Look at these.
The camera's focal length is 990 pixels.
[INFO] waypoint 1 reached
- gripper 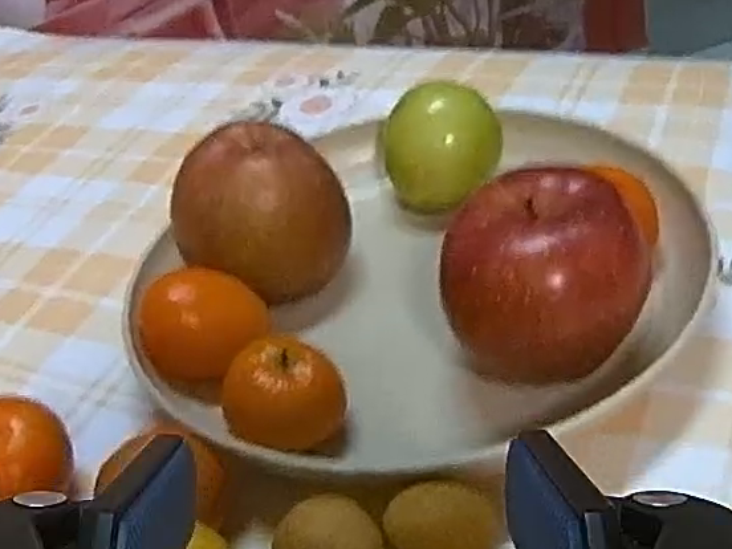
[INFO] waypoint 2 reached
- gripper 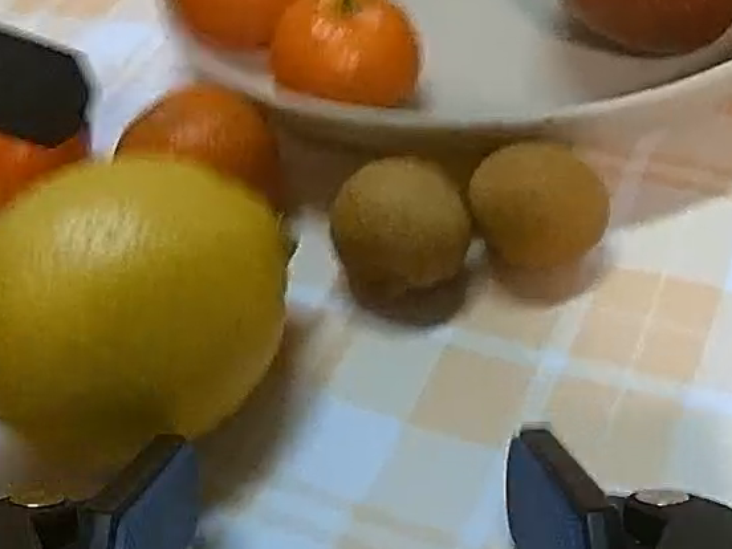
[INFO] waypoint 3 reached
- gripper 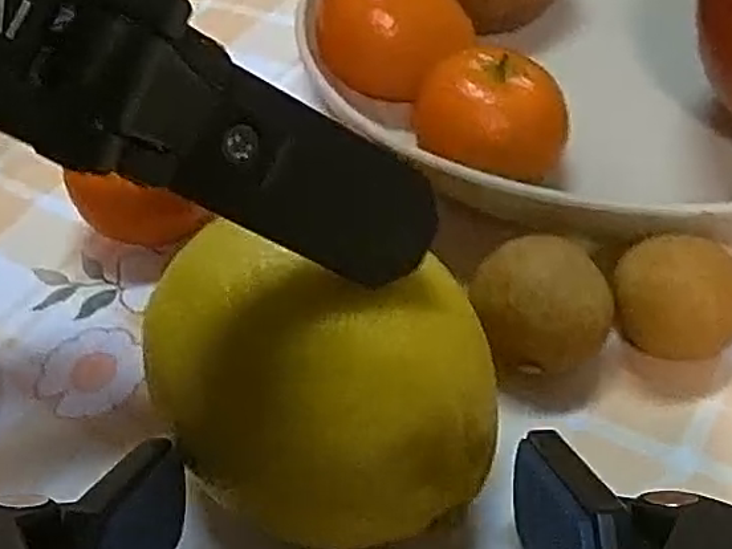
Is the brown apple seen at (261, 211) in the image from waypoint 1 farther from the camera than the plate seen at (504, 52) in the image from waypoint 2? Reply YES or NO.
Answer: YES.
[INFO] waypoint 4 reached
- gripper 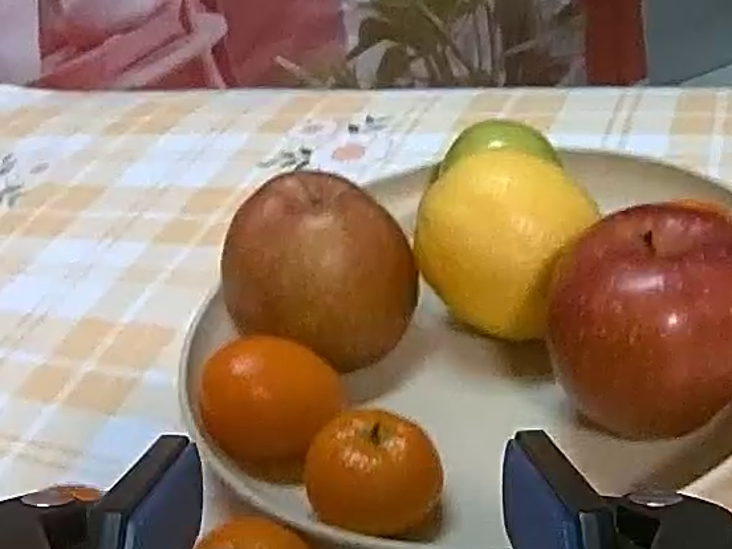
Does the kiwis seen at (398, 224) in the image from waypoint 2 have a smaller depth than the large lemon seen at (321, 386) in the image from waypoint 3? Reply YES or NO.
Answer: NO.
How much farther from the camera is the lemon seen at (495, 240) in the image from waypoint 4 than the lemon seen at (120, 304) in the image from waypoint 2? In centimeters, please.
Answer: 14.7 cm.
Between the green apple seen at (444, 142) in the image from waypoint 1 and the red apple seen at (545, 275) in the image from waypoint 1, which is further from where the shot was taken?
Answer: The green apple.
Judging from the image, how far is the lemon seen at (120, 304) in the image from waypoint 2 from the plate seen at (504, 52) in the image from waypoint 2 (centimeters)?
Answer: 14.5 cm.
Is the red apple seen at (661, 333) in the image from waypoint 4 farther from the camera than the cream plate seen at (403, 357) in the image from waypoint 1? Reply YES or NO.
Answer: NO.
